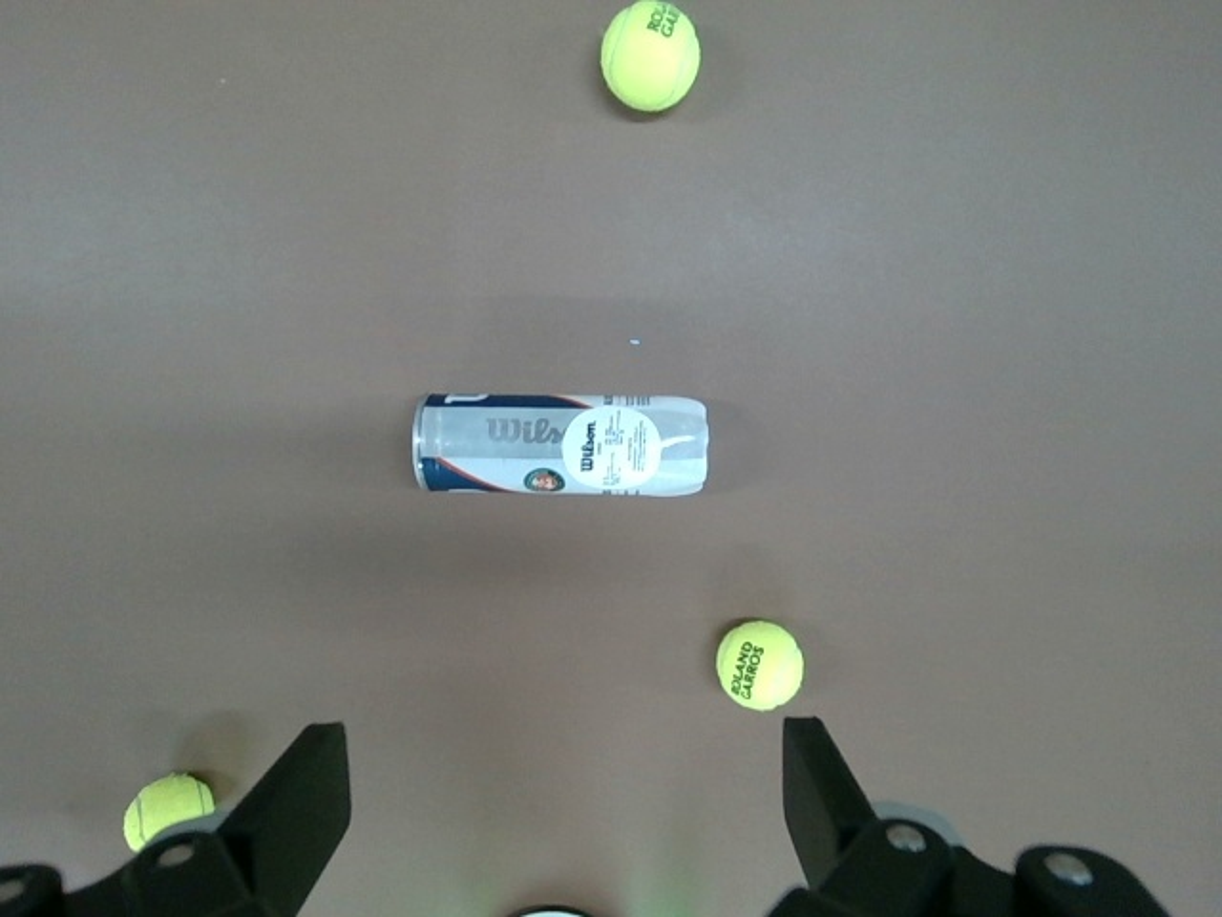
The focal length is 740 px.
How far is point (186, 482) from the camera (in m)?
0.61
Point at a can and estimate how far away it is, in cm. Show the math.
Location: (478, 444)
Opposite edges: (413, 443), (707, 446)
Apparent size = sqrt((707 - 413)**2 + (446 - 443)**2) = 294 px
Real size ~ 21.1 cm
Depth = focal length * real size / apparent size = 740 * 21.1 / 294 = 53.1 cm
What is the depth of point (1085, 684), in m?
0.63
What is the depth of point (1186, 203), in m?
0.55
